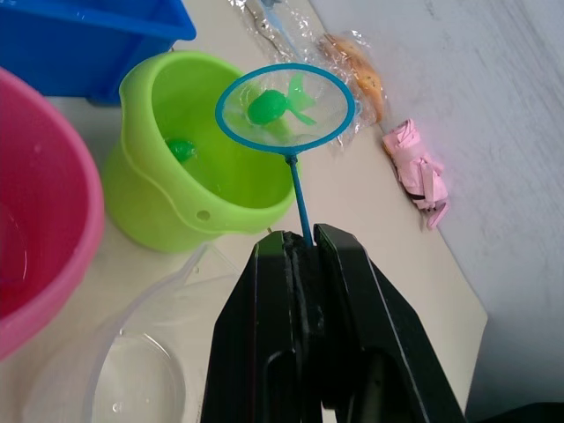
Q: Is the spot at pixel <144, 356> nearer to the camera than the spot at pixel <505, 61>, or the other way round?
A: spot at pixel <144, 356>
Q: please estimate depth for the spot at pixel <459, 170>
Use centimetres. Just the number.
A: 61.3
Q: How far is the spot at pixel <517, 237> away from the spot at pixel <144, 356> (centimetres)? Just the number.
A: 63.5
